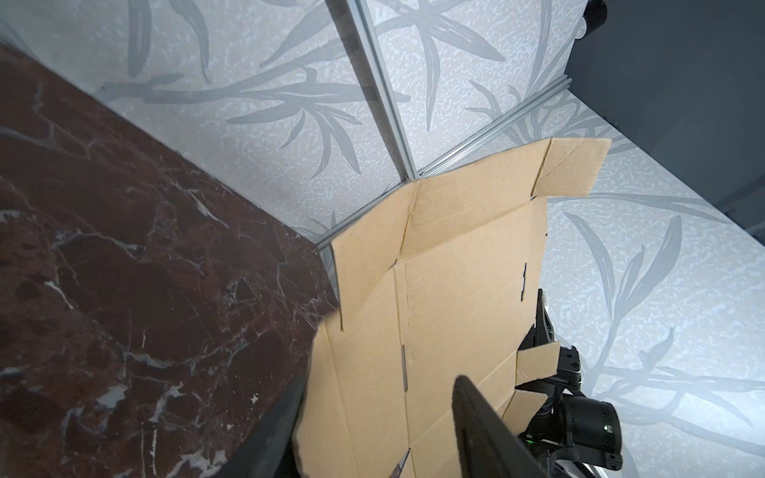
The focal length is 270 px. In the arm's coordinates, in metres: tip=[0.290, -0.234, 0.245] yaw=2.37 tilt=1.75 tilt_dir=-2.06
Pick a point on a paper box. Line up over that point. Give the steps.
Paper box: pixel (439, 257)
Spot straight below the gripper: below the image
Offset right in the image ≈ -0.006 m
Offset up in the image ≈ 0.074 m
Image right, in the arm's axes = (cos(yaw), sin(yaw)) = (cos(2.37), sin(2.37)) = (-0.717, 0.697)
Image up, in the arm's axes = (-sin(yaw), cos(yaw)) = (-0.697, -0.717)
Move = offset right × image right + offset up × image up = -0.006 × (-0.717, 0.697) + 0.074 × (-0.697, -0.717) = (-0.047, -0.057) m
Target = tip + move = (0.290, -0.234) + (-0.047, -0.057) = (0.243, -0.291) m
Distance to move = √((-0.047)² + (-0.057)²) = 0.074 m
Already lined up (within 0.02 m)? 0.074 ≥ 0.02, so no
